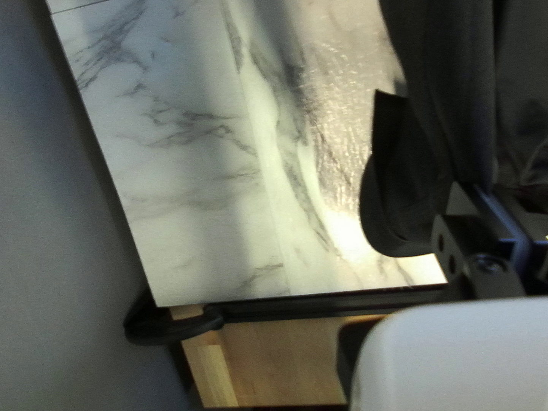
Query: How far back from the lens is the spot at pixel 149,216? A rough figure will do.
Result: 0.44 metres
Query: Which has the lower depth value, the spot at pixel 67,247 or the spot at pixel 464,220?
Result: the spot at pixel 464,220
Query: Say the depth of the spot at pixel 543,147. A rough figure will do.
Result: 0.29 metres
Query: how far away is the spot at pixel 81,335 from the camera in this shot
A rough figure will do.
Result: 0.41 metres
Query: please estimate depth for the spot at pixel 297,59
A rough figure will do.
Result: 0.35 metres
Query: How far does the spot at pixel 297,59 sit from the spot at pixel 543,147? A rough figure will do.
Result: 0.21 metres
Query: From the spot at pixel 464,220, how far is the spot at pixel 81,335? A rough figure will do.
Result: 0.39 metres
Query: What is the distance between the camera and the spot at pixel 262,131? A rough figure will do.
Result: 0.38 metres
